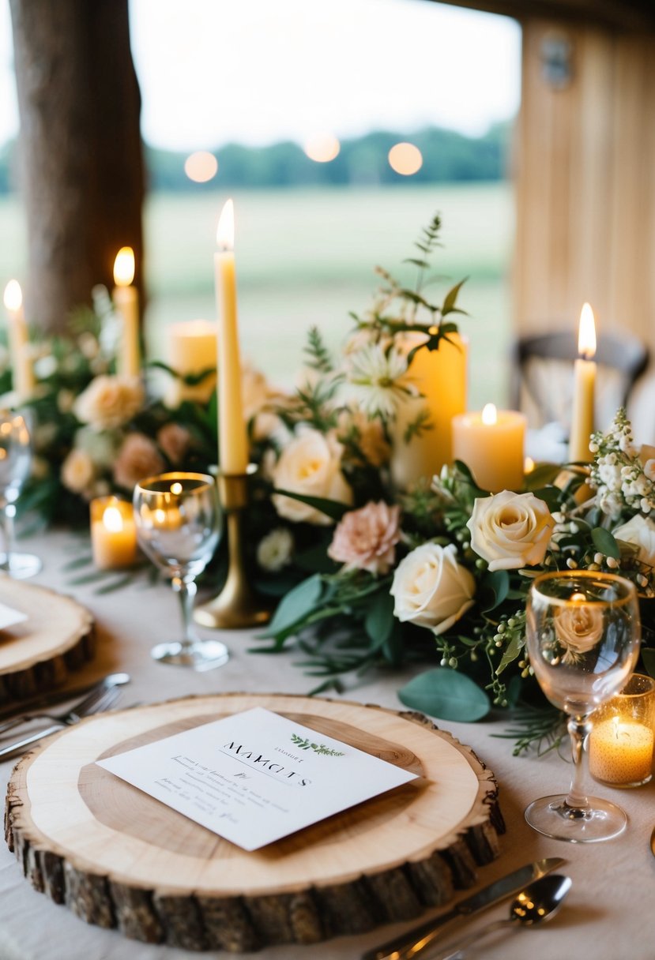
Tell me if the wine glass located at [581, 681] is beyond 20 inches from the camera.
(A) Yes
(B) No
A
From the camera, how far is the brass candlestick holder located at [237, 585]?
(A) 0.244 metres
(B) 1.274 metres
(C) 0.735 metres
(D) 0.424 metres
B
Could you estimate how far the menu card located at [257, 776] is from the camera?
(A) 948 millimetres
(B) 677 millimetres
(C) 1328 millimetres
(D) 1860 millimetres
A
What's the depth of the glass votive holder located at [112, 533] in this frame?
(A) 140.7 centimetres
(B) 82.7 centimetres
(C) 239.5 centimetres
A
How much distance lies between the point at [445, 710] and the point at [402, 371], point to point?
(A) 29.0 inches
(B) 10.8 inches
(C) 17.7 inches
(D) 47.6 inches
B
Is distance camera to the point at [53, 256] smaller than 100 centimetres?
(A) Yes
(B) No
B
